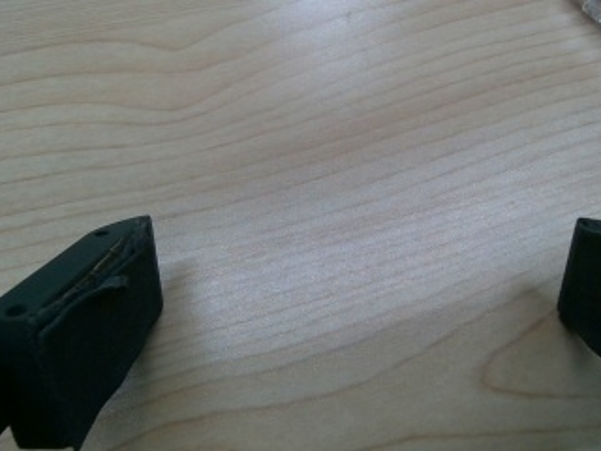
Identify the one closer to the camera: the surface at (419, 373) or the surface at (337, 168).
=> The surface at (419, 373).
How far is the surface at (79, 59) from me, looking through this camera?
=> 133 millimeters.
Does the surface at (307, 416) appear closer to the camera than the surface at (592, 38) in this picture? Return a boolean.
=> True
The surface at (348, 318) — depth?
=> 95 millimeters.
From the camera, how far is the surface at (70, 100)?
=> 126 millimeters.
